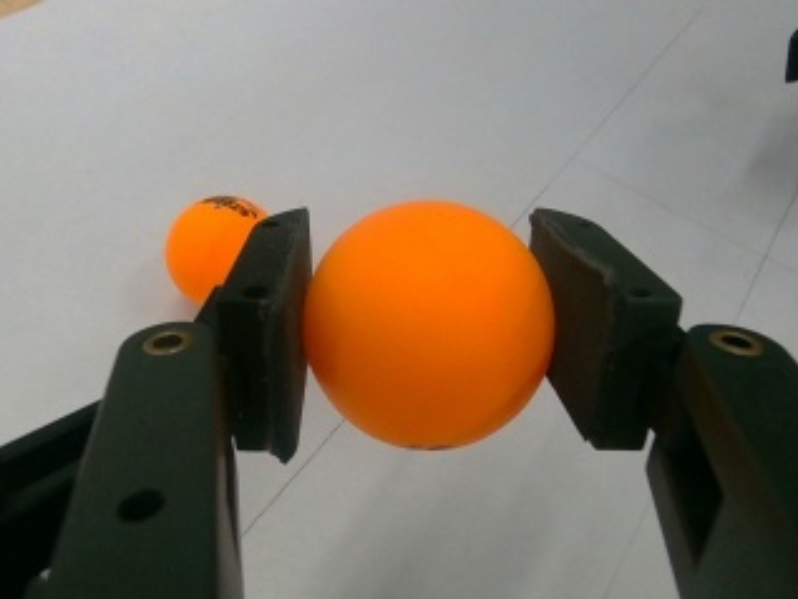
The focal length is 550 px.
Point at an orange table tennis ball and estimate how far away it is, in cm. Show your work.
Pixel: (217, 220)
Opposite edges: (177, 285), (233, 198)
Span in the image = sqrt((233 - 177)^2 + (285 - 198)^2) = 103 px
Actual span ≈ 3.4 cm
Depth = focal length * actual span / span in the image = 550 * 3.4 / 103 = 18.2 cm
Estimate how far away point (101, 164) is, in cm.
24.2
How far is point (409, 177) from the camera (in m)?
0.246
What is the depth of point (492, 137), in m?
0.266
